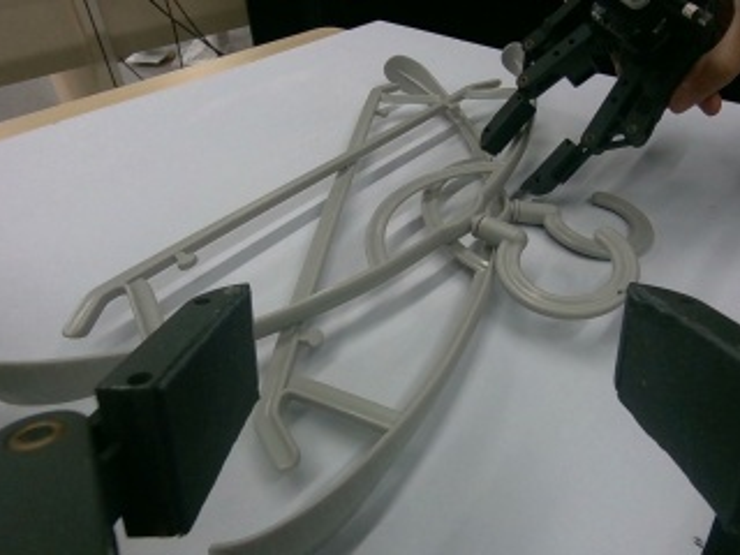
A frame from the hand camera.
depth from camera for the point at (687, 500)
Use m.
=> Around 0.175m.
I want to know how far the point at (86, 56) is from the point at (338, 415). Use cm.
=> About 168.6cm.
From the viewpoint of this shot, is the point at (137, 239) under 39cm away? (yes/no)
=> Yes.
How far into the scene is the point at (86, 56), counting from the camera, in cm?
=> That's 150.5cm.
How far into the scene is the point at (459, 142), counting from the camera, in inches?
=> 15.2in.
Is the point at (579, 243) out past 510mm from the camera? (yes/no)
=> No.
